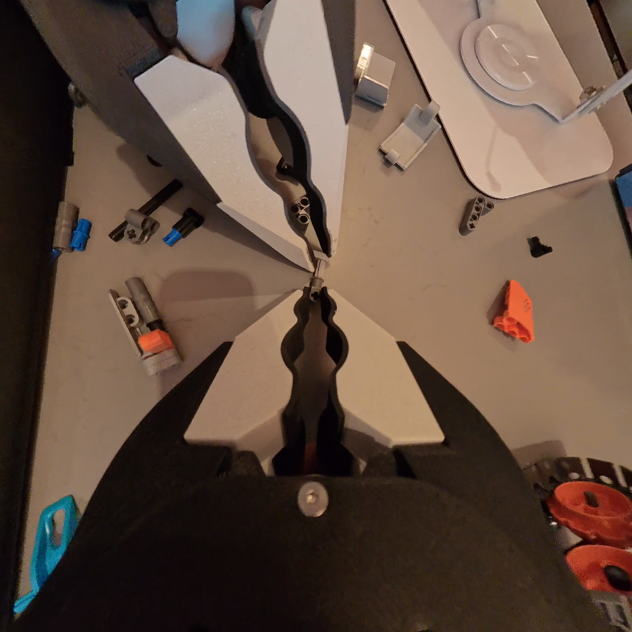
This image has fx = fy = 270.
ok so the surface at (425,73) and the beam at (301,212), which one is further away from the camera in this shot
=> As for the surface at (425,73) and the beam at (301,212), the farther away is the surface at (425,73).
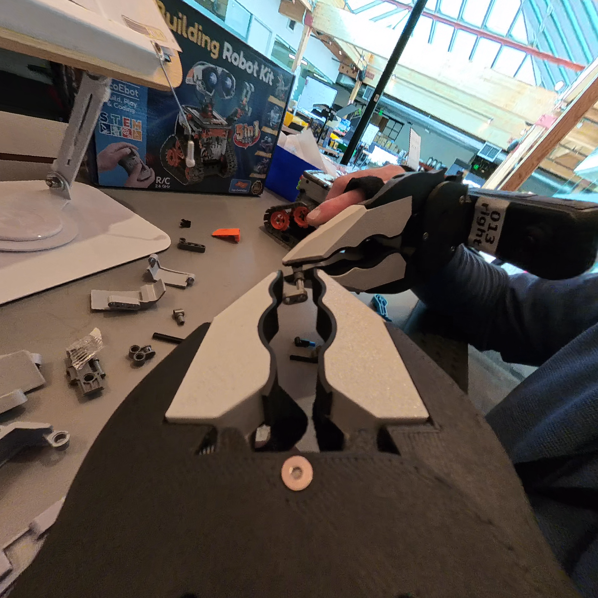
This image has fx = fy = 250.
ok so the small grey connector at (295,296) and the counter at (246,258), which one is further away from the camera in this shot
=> As for the small grey connector at (295,296) and the counter at (246,258), the farther away is the counter.
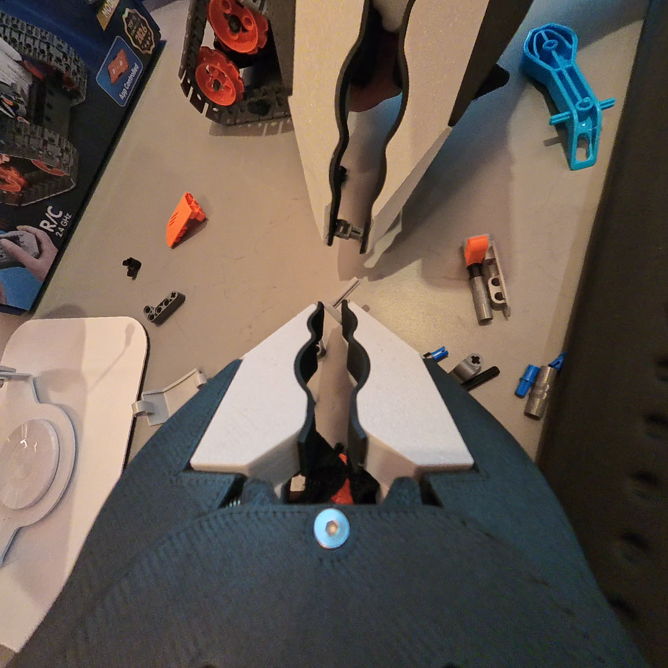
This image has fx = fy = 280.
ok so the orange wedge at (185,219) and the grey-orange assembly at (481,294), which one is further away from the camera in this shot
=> As for the orange wedge at (185,219) and the grey-orange assembly at (481,294), the farther away is the orange wedge.
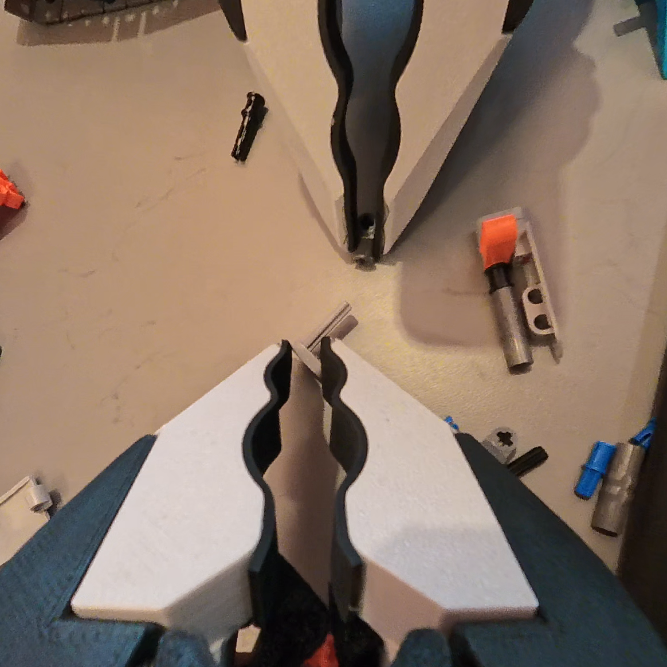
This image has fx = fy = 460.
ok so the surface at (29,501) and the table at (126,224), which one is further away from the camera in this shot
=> As for the surface at (29,501) and the table at (126,224), the farther away is the table at (126,224).
